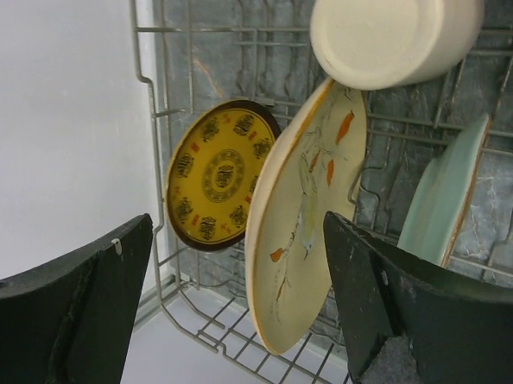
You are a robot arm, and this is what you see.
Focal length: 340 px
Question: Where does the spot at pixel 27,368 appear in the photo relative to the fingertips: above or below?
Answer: In the photo, the spot at pixel 27,368 is below the fingertips.

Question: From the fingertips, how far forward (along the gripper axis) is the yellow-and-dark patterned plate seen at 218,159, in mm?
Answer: Still 140 millimeters.

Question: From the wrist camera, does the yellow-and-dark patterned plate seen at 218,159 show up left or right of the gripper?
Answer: That's left.

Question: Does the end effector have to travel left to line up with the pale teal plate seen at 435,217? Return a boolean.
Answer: false

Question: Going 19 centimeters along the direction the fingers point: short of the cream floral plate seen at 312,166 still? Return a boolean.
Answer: false

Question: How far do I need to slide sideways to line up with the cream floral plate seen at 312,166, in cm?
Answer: 5.5 centimeters right to line up with the cream floral plate seen at 312,166.

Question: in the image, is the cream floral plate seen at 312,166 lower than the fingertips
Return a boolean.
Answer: False.

